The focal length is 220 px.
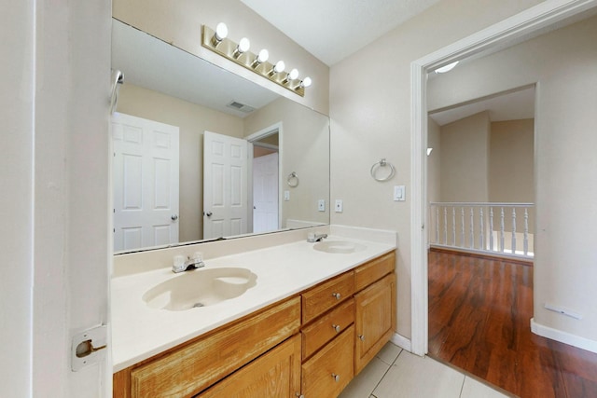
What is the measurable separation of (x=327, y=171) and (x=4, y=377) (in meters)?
1.95

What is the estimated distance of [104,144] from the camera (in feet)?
1.09

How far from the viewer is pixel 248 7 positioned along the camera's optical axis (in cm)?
142

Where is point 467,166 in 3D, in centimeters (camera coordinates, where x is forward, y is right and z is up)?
(443, 348, 67)

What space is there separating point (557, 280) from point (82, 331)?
267 centimetres

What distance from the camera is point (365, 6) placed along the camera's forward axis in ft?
4.74

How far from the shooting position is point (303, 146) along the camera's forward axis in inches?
74.9

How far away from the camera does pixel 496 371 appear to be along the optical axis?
4.39 ft

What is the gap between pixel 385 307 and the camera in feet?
4.76

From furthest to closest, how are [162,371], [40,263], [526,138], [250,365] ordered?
[526,138]
[250,365]
[162,371]
[40,263]

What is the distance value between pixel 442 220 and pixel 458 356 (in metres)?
3.21

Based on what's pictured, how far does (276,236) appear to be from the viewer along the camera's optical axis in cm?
161

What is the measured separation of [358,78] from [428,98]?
1.38 m

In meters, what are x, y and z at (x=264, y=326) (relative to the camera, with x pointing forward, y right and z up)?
(0.77, -0.12, -0.45)

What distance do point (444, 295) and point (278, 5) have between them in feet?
9.91

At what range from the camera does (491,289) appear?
2.46m

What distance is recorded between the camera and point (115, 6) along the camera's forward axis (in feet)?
3.15

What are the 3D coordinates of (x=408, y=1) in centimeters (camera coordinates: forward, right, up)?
(141, 72, 129)

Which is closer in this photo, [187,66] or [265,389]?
[265,389]

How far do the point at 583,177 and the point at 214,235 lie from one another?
2.60 meters

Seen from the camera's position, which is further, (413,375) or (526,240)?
(526,240)

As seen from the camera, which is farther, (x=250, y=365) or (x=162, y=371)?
(x=250, y=365)

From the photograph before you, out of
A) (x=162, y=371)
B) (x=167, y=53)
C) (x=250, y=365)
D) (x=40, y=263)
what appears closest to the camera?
(x=40, y=263)
